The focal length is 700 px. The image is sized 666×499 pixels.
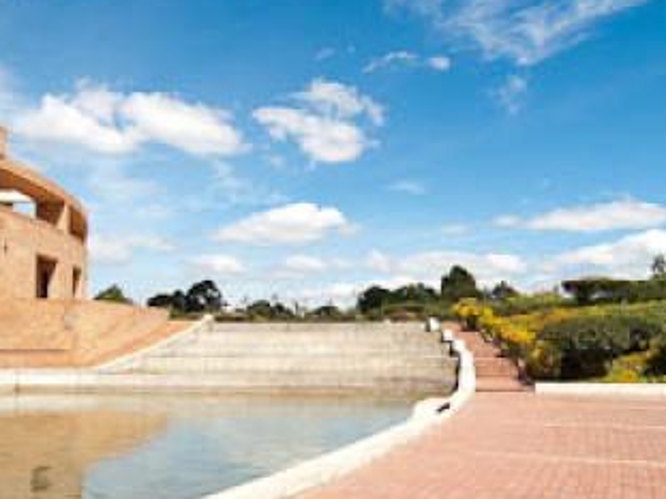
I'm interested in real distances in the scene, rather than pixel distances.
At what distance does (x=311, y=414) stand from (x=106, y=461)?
664cm

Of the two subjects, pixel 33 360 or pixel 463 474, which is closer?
pixel 463 474

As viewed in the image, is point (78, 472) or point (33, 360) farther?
point (33, 360)

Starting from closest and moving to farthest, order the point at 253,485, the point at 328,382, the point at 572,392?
the point at 253,485 < the point at 572,392 < the point at 328,382

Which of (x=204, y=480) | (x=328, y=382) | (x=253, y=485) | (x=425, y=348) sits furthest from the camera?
(x=425, y=348)

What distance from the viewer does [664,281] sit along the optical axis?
43164mm

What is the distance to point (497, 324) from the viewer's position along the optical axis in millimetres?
26258

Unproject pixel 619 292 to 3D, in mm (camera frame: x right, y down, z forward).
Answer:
(18264, 2866, 43039)

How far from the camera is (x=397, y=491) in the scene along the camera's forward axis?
283 inches

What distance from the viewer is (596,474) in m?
7.92

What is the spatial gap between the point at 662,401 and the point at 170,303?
49.4 m

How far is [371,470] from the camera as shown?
8.30m

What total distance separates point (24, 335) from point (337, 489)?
22475 millimetres

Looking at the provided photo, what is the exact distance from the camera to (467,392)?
17209 millimetres

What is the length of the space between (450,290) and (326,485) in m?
60.0

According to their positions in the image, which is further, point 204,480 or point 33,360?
point 33,360

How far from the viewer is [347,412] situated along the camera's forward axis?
55.9 ft

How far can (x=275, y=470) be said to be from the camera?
386 inches

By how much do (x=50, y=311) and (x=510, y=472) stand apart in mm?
22732

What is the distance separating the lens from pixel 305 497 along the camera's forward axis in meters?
7.00

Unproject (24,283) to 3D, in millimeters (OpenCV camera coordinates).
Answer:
(-12250, 1537, 28841)

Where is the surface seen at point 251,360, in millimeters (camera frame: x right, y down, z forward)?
(-3086, 4497, 27404)

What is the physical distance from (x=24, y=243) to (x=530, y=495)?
26.3m
